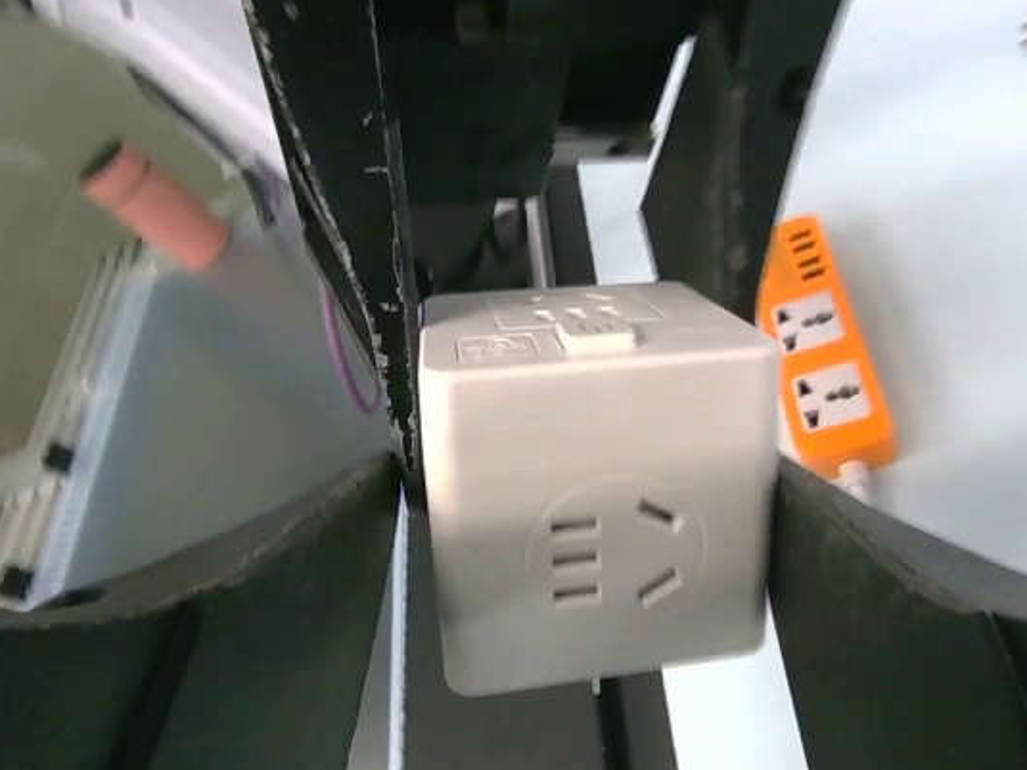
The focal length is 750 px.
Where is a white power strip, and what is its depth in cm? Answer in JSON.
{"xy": [598, 420], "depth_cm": 12.0}
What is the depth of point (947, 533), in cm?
36.3
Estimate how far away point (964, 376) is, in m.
0.399
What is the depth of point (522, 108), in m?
0.165
